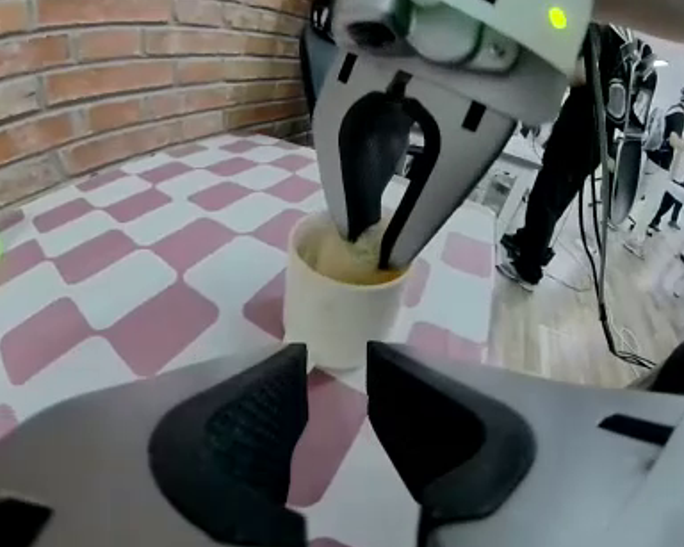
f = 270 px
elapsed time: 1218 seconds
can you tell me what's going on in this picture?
a robot gripper is reaching into a pale cup on a pink and white checkered table, with a brick-patterned wall on the left and people in the background on the right.

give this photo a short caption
robot gripper reaching into a cup

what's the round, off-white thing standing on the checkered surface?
it's a cup.

Let me know the depth of the point at column 483, row 369. Report lengths in cm.
Its depth is about 7.8 cm.

Which of the cup at column 342, row 319 and the point at column 105, row 182 is the camera farther from?
I'd go with the point at column 105, row 182.

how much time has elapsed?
1218 seconds have elapsed.

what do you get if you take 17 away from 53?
you get 36

